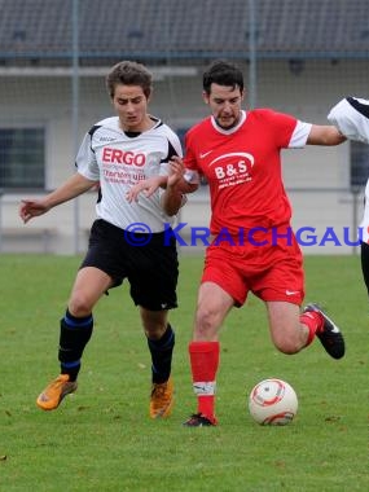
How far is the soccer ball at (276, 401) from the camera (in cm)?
1695.3
